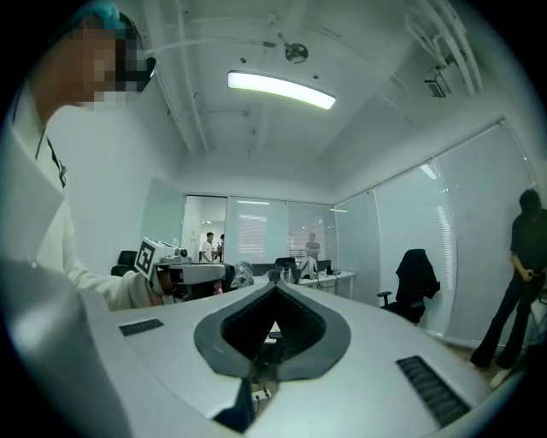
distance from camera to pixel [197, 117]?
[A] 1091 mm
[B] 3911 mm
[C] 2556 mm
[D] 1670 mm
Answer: D
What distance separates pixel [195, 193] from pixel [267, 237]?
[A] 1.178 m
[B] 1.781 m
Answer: B
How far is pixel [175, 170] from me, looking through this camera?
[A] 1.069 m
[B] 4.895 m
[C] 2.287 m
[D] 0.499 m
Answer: C
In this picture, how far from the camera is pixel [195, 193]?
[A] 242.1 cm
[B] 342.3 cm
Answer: A
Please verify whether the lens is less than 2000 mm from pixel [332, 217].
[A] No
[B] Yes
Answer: A
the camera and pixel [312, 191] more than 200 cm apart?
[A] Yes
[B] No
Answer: A
